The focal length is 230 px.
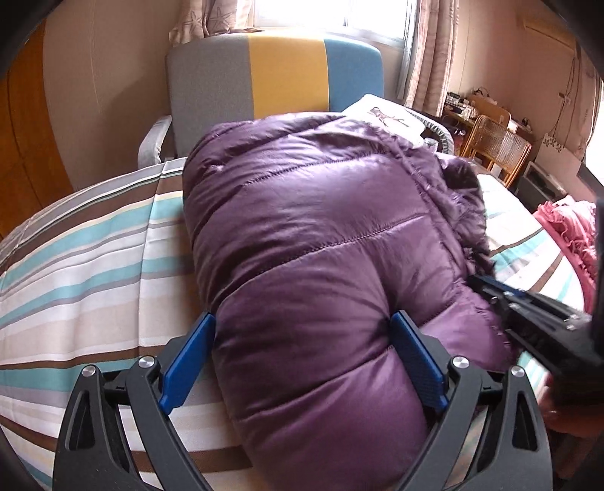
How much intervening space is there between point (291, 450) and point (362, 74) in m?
1.402

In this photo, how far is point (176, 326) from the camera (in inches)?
6.36

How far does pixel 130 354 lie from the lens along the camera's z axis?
5.28 inches

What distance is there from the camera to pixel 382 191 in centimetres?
14.6

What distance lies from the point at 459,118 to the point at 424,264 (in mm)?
1874

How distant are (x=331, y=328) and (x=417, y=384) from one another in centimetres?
4.6

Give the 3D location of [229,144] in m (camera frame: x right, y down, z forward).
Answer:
(-0.062, -0.092, 0.178)

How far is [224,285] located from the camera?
0.120 meters

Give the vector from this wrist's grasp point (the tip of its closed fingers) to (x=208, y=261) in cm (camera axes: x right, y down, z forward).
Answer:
(-5.6, -2.9, 0.1)

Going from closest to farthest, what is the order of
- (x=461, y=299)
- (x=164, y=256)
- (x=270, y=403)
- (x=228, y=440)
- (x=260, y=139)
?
(x=270, y=403) → (x=228, y=440) → (x=461, y=299) → (x=260, y=139) → (x=164, y=256)

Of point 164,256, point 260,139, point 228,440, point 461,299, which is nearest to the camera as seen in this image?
point 228,440

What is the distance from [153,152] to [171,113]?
425 mm

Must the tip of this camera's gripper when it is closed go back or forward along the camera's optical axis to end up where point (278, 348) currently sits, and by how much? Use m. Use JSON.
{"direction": "back", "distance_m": 0.036}

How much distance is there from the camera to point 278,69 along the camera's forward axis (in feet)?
2.642

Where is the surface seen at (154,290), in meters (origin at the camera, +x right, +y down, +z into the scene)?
(-0.134, 0.036, 0.179)

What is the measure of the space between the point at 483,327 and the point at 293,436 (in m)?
0.132

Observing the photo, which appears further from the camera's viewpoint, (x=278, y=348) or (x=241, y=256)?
(x=241, y=256)

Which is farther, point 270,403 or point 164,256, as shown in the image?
point 164,256

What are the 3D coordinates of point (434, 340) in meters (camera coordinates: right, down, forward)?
(0.056, 0.037, 0.081)

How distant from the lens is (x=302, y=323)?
0.319 feet

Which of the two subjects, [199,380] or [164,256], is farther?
[164,256]

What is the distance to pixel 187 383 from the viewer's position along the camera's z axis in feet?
0.243

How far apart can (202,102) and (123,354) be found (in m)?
1.003

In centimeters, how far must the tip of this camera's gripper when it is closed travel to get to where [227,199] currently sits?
8.5

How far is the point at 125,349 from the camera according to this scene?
136 millimetres

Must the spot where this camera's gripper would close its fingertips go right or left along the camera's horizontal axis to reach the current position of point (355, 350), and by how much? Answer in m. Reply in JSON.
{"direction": "right", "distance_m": 0.024}

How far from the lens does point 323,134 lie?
0.593 ft
